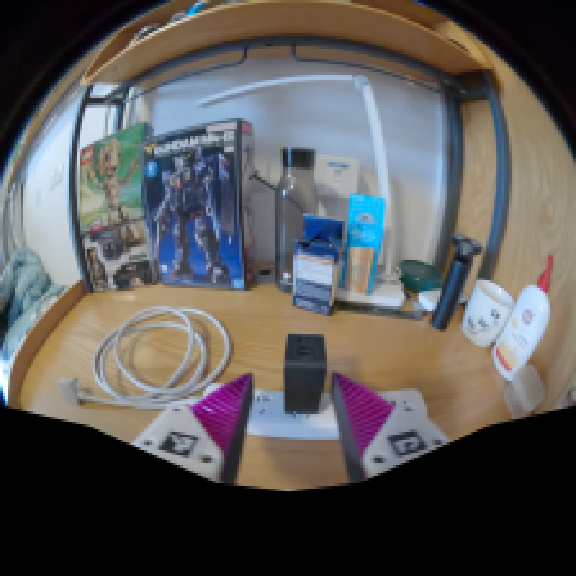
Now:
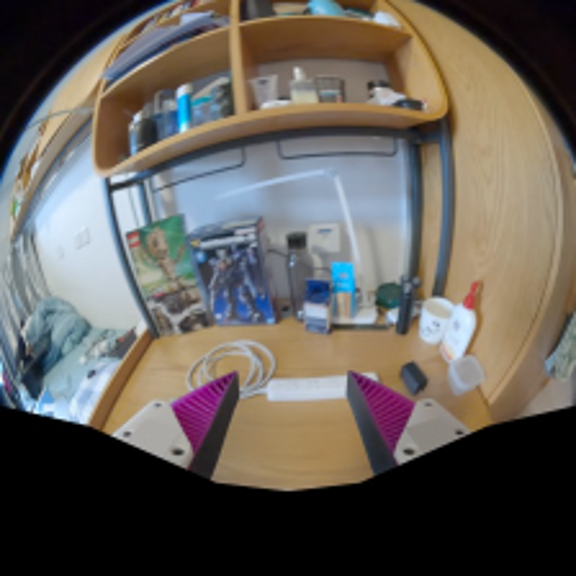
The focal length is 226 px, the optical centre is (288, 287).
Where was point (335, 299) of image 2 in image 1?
[347, 258]
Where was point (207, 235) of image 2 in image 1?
[167, 136]
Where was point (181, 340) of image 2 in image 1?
[113, 299]
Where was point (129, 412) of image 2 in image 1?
[35, 383]
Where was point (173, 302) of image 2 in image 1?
[111, 240]
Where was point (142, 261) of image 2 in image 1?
[88, 182]
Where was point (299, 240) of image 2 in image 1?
[301, 154]
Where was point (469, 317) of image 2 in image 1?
[543, 305]
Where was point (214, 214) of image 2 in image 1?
hidden
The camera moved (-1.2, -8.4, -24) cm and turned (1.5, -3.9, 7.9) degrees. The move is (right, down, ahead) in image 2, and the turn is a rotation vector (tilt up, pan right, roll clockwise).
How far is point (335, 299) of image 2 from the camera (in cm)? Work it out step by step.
In image 1: (347, 258)
Lens distortion: small
With the camera's turn undone = (347, 258) rotated by (-1.5, 3.9, -7.9) degrees = (359, 254)
Shift in y = 254 − 299 = -45 px
Pixels from centre = 254 − 287 = -33 px
Depth = (focal length × move down − pixels from centre × move ahead) / shift = (226 × (-8.4) − (-33) × (-24)) / (-45) = (-1898.4 − 792) / (-45) = -2690.4 / (-45) = 59.8 cm
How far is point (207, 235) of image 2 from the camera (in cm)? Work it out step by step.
In image 1: (167, 136)
Lens distortion: too large to triangulate
Estimated depth ≈ 52.4 cm
